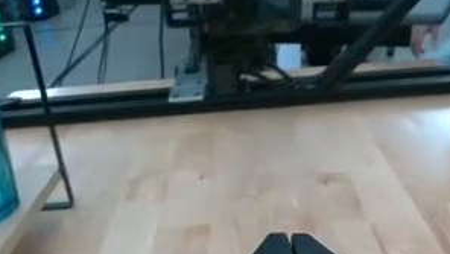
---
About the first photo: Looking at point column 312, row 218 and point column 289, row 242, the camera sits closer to point column 289, row 242.
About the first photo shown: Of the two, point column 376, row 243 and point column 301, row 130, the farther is point column 301, row 130.
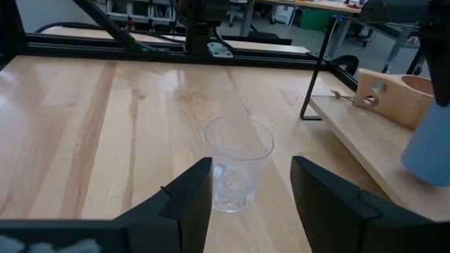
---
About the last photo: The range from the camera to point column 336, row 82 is 63.7 cm.
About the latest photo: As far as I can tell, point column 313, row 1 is 224.1 cm from the camera.
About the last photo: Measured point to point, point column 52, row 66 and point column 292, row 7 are 434.5 cm apart.
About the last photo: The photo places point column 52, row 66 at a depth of 48.4 cm.
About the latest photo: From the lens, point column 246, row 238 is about 26.2 cm away.
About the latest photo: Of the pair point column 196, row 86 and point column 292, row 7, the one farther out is point column 292, row 7.
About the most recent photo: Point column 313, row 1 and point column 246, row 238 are 245.2 cm apart.
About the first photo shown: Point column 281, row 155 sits 55.5 cm from the camera.
